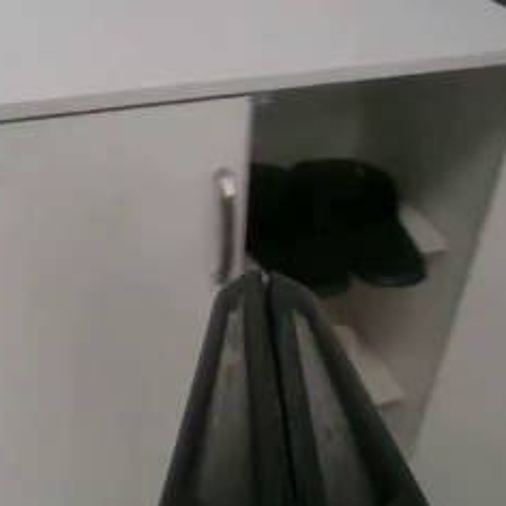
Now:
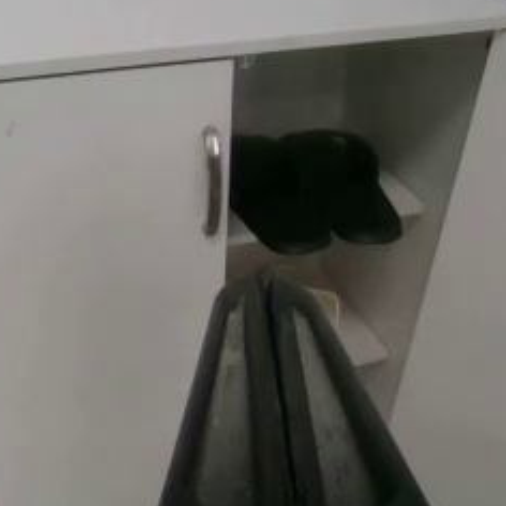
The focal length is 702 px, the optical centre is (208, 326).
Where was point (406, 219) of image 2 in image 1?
[429, 256]
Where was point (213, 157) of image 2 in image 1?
[226, 199]
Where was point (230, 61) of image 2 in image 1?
[246, 97]
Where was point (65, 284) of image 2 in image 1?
[62, 337]
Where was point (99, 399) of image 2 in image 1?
[99, 455]
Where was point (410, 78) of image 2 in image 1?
[435, 105]
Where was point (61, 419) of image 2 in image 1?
[57, 475]
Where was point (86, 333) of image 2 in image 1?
[86, 387]
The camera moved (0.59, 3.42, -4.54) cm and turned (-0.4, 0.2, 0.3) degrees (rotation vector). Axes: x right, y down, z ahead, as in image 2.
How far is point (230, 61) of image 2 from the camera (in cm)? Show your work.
Match in image 1: (246, 97)
Lens distortion: small
Corrected for the turn = (246, 97) rotated by (0.4, -0.2, -0.3) degrees = (242, 91)
Disparity in y = 91 - 61 = 30 px
Pixels from centre = 91 - 326 = -235 px
Depth = (focal length × move down - pixels from centre × move ahead) / disparity = (702 × 3.42 - (-235) × (-4.54)) / 30 = (2400.84 - 1066.9) / 30 = 1333.94 / 30 = 44.5 cm
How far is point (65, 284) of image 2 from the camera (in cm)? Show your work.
Match in image 1: (62, 337)
Lens distortion: small
Corrected for the turn = (62, 337) rotated by (0.4, -0.2, -0.3) degrees = (60, 333)
Disparity in y = 333 - 284 = 49 px
Pixels from centre = 333 - 326 = 7 px
Depth = (focal length × move down - pixels from centre × move ahead) / disparity = (702 × 3.42 - 7 × (-4.54)) / 49 = (2400.84 - (-31.78)) / 49 = 2432.62 / 49 = 49.6 cm
